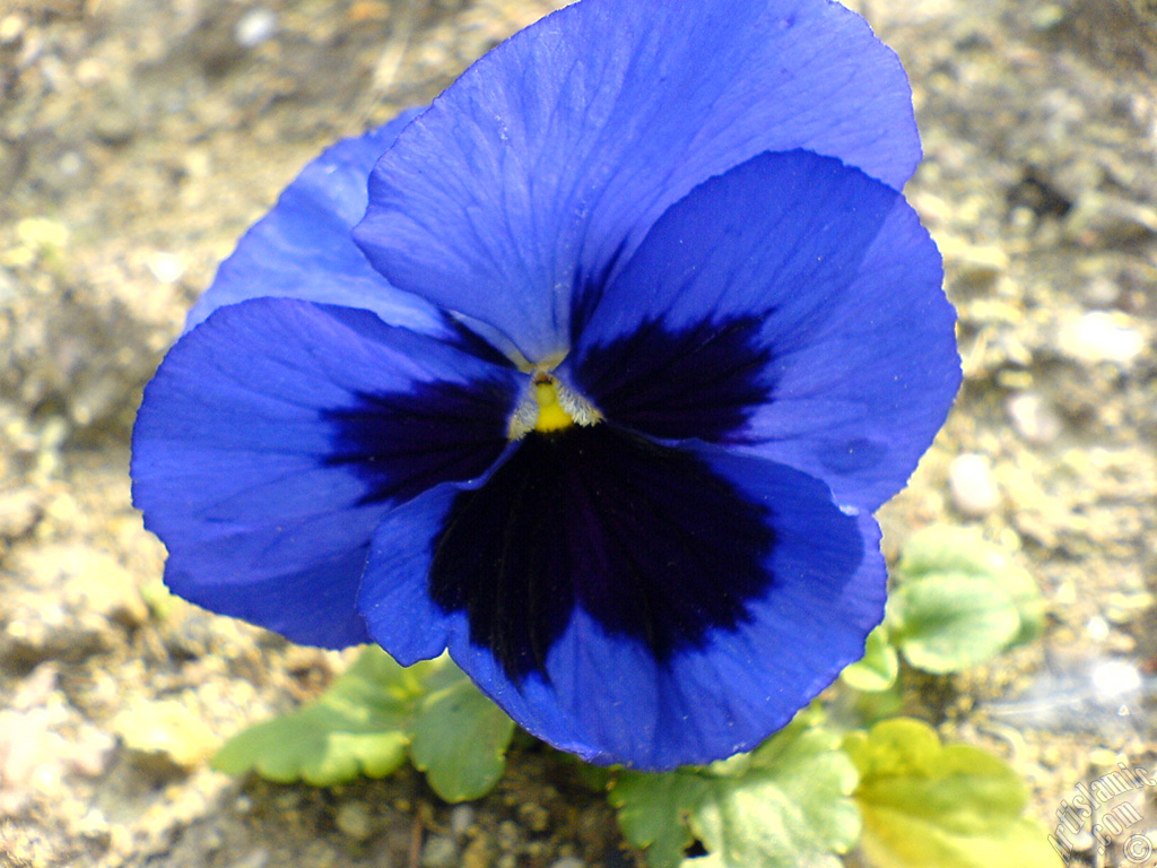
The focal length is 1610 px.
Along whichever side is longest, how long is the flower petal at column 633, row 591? roughly 0.036 meters
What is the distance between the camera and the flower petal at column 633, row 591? roughly 0.113 meters
